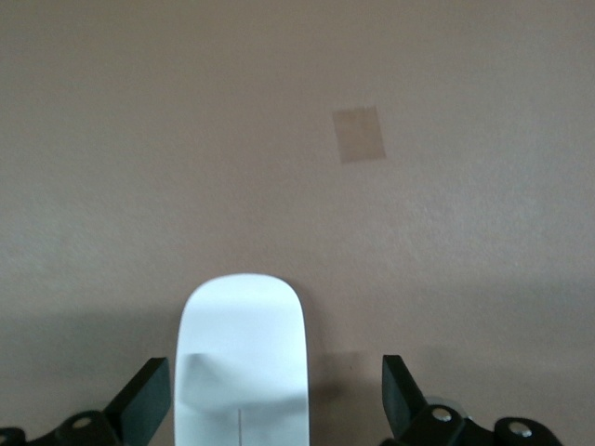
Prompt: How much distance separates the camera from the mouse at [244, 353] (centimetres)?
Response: About 16.1 cm.

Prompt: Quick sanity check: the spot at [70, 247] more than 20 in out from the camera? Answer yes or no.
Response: No.

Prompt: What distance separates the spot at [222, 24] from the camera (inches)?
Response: About 7.8 in.

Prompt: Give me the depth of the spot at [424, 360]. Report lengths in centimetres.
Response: About 17.3 cm.

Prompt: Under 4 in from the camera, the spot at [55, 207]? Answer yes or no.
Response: No.

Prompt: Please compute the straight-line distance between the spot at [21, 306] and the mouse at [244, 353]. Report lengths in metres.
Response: About 0.117 m.

